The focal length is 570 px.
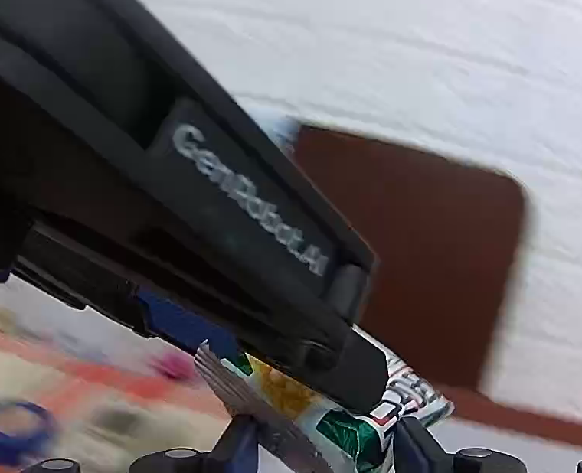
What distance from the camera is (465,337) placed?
1.476 feet

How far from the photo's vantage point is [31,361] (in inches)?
17.20

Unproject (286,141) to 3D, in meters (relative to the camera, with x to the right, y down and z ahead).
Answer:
(-0.005, -0.078, 0.462)

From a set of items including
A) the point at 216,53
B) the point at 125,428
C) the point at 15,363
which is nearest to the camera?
the point at 125,428

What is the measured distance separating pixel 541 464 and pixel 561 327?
22.1 centimetres

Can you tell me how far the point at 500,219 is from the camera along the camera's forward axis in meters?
0.440

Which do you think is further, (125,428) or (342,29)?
(342,29)

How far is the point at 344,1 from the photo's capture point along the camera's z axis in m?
0.463

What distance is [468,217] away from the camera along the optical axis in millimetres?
444

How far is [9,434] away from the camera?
32.6cm

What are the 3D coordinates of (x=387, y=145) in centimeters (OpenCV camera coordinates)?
(7.7, -7.4, 45.1)

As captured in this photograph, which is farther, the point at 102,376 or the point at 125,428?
the point at 102,376

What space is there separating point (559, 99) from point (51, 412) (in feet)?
1.558

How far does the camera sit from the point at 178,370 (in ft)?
1.601

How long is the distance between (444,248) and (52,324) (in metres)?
0.370

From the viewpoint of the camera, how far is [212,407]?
424mm

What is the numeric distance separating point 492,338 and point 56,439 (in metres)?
0.346

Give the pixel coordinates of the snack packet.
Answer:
(322, 418)
